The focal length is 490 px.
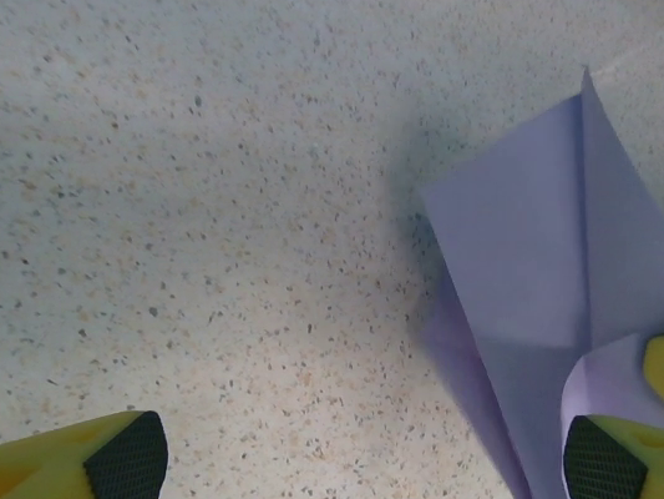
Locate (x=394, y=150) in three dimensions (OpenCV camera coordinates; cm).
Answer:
(3.8, -6.0, 29.2)

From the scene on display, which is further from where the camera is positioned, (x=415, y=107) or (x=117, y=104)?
(x=415, y=107)

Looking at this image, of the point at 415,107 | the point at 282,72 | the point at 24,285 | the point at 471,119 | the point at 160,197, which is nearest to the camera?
the point at 24,285

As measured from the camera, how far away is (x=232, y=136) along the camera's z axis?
0.813ft

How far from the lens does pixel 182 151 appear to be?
0.235m

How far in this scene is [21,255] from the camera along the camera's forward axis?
196 millimetres

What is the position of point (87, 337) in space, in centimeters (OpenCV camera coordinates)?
(-9.8, 3.6, 19.9)

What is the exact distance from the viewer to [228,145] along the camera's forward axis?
24.6 centimetres

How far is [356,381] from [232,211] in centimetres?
10.5

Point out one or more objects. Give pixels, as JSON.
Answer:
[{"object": "paper plane", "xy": [557, 286]}]

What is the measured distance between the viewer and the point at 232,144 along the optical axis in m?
0.247

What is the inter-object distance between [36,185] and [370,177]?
0.533 ft

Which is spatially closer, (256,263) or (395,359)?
(256,263)

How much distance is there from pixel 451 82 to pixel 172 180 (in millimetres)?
201

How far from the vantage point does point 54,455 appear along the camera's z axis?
2.87 inches

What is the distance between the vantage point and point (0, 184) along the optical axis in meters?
0.199

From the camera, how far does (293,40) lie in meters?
0.279

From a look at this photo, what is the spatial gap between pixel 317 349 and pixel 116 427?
0.162 meters
